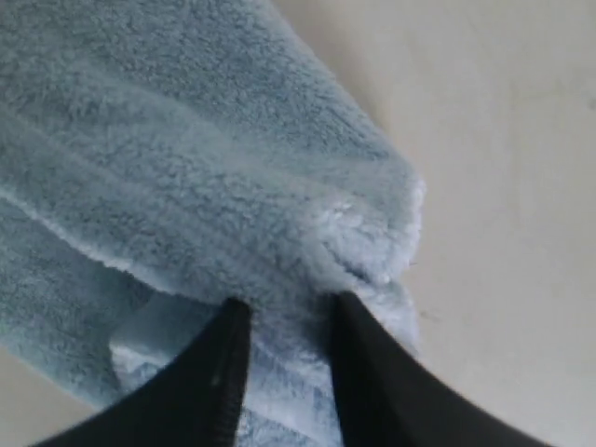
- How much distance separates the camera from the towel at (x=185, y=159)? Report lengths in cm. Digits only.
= 12.7
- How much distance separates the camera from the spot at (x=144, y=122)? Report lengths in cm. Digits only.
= 13.3
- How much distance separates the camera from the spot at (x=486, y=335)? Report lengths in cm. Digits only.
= 20.1
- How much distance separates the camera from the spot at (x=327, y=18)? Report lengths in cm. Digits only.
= 16.0
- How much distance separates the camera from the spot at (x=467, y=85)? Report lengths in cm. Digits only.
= 17.3
